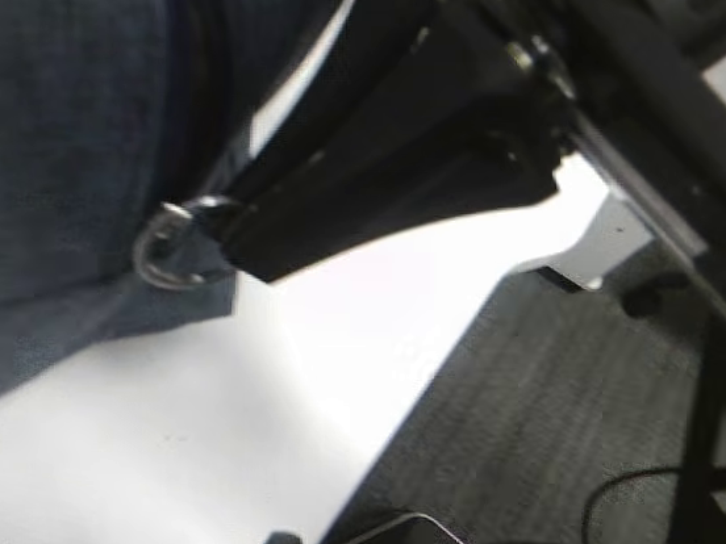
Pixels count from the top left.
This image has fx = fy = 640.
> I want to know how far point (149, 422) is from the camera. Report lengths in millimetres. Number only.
245
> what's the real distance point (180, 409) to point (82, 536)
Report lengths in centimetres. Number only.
5.3
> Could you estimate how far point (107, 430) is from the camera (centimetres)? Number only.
23.9
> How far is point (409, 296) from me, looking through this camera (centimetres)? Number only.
27.9
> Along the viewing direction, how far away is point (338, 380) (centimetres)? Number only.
26.3
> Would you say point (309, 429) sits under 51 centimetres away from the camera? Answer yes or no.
Yes
